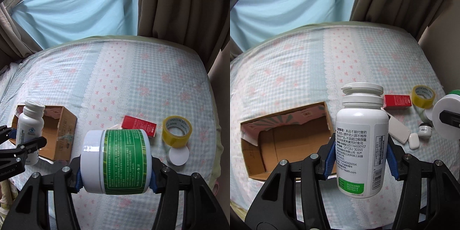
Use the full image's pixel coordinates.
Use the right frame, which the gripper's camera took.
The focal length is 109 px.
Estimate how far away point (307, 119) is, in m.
0.287
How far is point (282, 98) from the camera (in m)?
0.312
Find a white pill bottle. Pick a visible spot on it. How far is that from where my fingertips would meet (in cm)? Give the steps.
Where the fingertips would meet: at (361, 137), depth ≈ 13.1 cm
White pill bottle: at (361, 141), depth ≈ 8.3 cm
Ahead = object depth - fingertip depth = 8.3 - 13.1 = -4.8 cm
Right of the fingertips ≈ 0.0 cm
Down from the fingertips ≈ -0.9 cm
Distance = √(ahead² + right² + down²) = √((-4.8)² + 0.0² + (-0.9)²) = 4.9 cm
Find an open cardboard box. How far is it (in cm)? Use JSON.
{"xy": [290, 136], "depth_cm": 27.9}
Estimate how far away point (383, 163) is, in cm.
9.3
